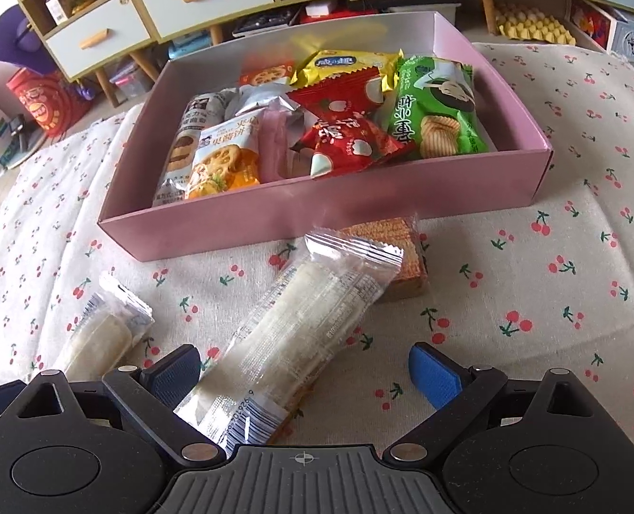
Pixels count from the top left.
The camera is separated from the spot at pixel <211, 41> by 92.0 cm.
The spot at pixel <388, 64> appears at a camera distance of 24.1 cm.
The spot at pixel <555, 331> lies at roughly 14.4 cm from the camera.
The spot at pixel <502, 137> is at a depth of 20.0 cm.
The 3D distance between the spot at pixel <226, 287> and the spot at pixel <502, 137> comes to 19.4 cm.
